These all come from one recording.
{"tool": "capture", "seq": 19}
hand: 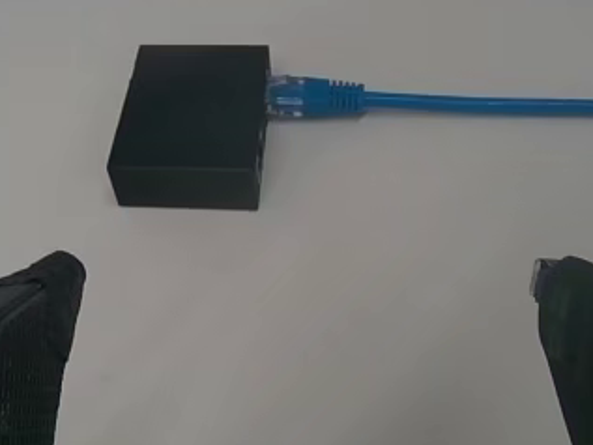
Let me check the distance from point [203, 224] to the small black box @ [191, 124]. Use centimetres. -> 3 centimeters
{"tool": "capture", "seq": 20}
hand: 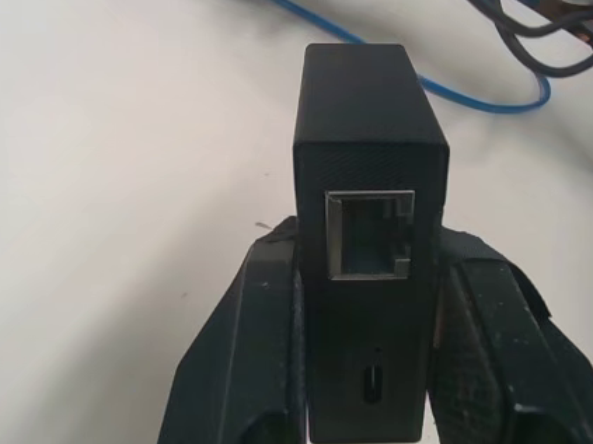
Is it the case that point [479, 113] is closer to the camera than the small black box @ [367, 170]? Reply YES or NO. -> NO
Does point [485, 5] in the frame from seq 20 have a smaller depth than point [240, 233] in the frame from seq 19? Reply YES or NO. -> NO
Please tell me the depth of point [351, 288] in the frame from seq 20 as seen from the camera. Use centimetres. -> 8 centimeters
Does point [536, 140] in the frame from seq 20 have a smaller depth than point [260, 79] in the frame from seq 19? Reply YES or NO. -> NO
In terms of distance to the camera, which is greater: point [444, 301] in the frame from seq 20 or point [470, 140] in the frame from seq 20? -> point [470, 140] in the frame from seq 20
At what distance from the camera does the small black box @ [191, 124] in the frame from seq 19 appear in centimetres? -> 22 centimeters
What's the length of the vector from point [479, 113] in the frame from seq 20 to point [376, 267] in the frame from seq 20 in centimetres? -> 31 centimeters
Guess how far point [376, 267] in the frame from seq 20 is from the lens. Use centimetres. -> 8 centimeters
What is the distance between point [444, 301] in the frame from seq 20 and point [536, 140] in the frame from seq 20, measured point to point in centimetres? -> 33 centimeters
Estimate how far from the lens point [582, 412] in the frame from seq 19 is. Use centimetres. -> 9 centimeters
